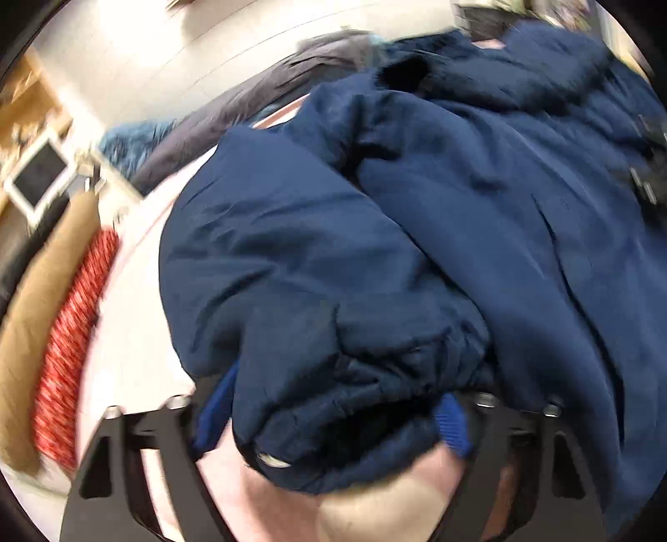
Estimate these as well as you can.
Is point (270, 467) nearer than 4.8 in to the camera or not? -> Yes
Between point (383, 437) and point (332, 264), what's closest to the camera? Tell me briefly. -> Point (383, 437).
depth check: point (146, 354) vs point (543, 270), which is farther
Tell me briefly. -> Point (146, 354) lies farther out.
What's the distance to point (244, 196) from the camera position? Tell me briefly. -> Depth: 5.3 in.
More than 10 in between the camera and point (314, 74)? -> Yes
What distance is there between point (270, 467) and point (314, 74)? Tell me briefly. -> Looks like 39.0 in.
